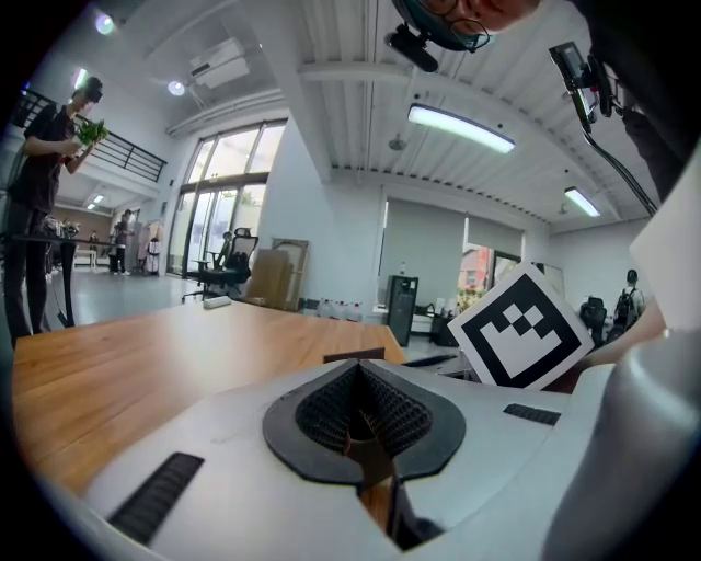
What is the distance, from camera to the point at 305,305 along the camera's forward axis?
2719mm

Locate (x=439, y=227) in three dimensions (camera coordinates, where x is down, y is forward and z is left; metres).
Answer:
(-0.994, 2.892, -1.635)

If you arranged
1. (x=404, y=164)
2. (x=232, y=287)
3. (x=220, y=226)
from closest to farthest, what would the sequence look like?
(x=232, y=287) < (x=404, y=164) < (x=220, y=226)

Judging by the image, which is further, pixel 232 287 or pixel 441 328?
pixel 441 328

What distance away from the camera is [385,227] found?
2898mm

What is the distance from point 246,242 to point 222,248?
0.390 metres

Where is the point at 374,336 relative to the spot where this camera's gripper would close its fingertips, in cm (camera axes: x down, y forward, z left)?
(19.5, 57.7, -7.7)

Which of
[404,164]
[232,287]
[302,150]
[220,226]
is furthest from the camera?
[220,226]

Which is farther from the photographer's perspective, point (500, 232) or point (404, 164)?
point (500, 232)

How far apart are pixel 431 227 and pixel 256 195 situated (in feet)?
12.054

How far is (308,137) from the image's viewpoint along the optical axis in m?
1.678

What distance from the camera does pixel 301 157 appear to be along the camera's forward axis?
108.09 inches

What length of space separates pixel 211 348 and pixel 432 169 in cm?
327.0

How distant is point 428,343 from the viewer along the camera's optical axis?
253.1cm

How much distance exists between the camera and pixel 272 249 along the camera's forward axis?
2.742 meters

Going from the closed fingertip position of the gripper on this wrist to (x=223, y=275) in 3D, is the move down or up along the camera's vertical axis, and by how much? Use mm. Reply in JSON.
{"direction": "up", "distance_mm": 101}

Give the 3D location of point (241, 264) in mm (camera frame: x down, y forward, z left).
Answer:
(-206, 2063, 1578)

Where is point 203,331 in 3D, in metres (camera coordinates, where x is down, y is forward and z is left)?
(0.178, 0.436, 0.515)

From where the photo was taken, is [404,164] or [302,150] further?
[302,150]

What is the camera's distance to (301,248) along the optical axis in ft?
9.022

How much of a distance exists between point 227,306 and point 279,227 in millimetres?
2404

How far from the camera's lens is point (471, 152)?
1.683 m

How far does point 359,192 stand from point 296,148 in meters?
1.666

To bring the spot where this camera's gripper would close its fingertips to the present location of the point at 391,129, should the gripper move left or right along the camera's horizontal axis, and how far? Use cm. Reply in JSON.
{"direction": "right", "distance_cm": 46.9}

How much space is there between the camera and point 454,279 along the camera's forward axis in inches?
115.36

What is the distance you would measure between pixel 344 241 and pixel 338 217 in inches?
17.53

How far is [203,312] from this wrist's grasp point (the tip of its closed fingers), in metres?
0.840
